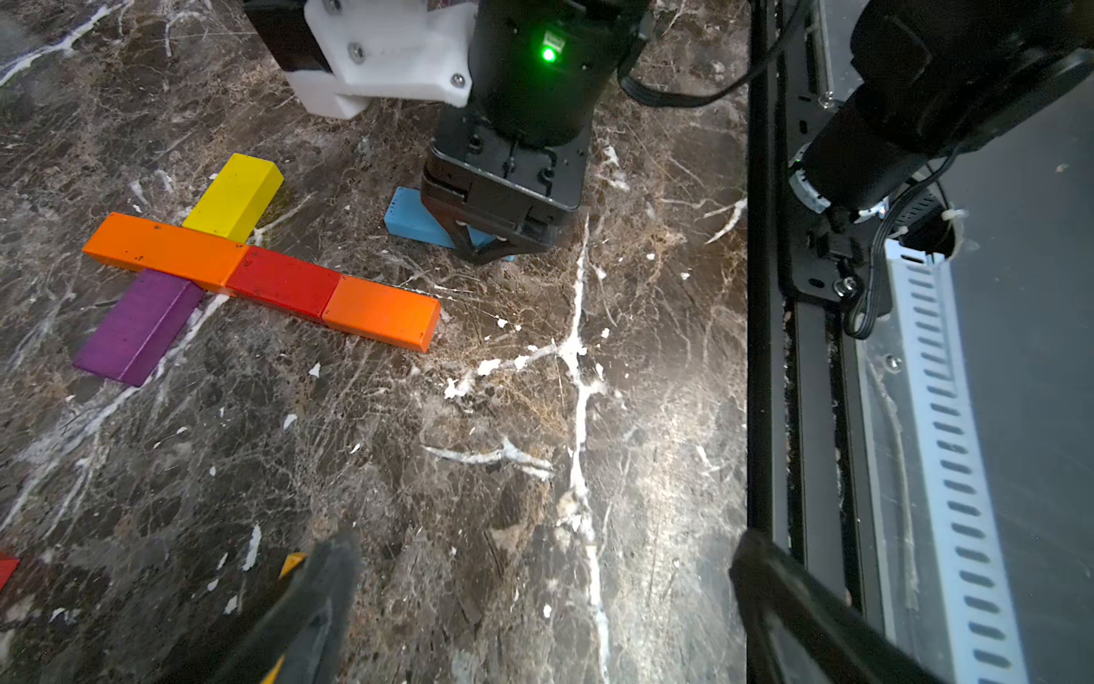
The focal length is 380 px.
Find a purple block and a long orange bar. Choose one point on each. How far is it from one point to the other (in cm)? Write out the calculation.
Purple block: pixel (134, 336), depth ≈ 20.8 cm
Long orange bar: pixel (131, 243), depth ≈ 22.9 cm
Gap in the image plane ≈ 5.7 cm
Depth gap = 22.9 - 20.8 = 2.1 cm
Straight-line distance = √(gap in the image plane² + depth gap²) = √(5.7² + 2.1²) = 6.1 cm
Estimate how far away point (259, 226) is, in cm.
25.7
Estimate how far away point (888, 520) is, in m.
0.211
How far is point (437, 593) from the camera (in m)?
0.186
